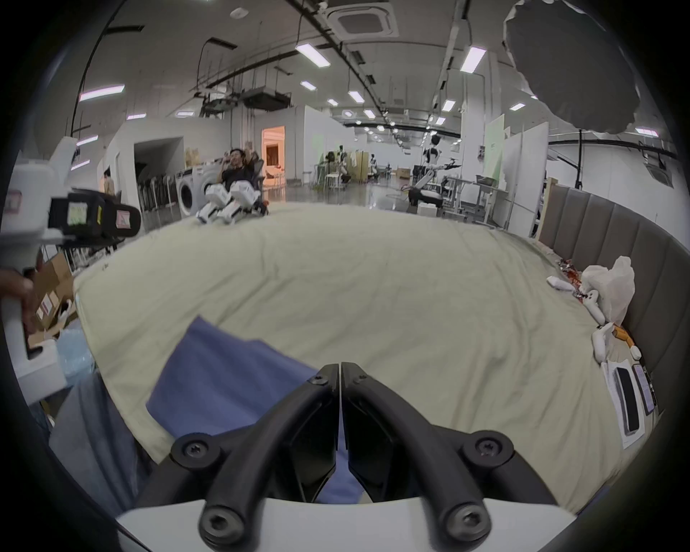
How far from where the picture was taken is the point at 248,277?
1.263 feet

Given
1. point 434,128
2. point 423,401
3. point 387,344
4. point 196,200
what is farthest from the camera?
point 434,128

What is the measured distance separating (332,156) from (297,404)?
6.601 m

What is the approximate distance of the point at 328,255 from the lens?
0.490m

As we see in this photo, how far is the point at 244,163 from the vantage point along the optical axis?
205.2cm

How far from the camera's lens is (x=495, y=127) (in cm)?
246.5

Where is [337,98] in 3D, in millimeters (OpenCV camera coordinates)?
(-277, -6264, 5404)

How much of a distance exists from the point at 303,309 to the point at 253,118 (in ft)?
28.076

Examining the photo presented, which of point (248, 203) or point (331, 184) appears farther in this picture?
point (331, 184)

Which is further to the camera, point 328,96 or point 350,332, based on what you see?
point 328,96

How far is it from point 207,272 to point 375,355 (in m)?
0.398

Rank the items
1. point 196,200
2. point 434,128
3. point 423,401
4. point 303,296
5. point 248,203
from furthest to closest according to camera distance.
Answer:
point 434,128 > point 196,200 > point 248,203 > point 303,296 > point 423,401

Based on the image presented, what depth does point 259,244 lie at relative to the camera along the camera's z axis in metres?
0.542

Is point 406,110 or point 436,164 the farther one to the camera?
point 406,110

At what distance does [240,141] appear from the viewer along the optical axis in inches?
219.08

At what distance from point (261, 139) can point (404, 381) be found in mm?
8151

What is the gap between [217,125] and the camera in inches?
193.62

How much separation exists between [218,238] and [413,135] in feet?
23.901

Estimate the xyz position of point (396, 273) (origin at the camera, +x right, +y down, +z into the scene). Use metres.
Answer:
(0.108, -0.007, 0.425)

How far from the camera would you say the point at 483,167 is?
10.394 feet

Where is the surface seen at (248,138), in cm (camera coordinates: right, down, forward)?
(-350.5, -500.9, 577.6)

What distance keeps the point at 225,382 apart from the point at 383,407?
0.207 metres

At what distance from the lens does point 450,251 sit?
562 millimetres
